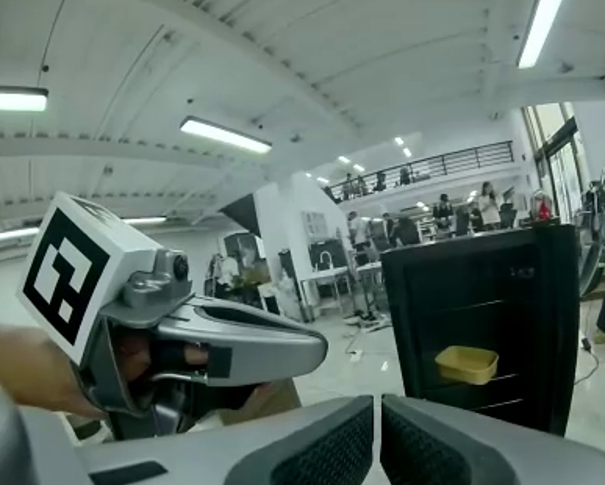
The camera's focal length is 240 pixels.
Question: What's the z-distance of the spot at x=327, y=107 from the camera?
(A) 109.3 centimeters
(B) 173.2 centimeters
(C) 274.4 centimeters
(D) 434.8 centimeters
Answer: (C)

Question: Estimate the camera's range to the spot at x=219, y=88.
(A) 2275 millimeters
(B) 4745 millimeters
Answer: (A)

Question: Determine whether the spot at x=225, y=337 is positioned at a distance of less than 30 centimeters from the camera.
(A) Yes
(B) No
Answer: (A)

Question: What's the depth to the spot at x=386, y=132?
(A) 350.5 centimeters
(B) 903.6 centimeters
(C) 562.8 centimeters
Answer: (A)

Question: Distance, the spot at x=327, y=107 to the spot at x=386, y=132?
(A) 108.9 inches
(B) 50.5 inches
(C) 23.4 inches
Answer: (B)

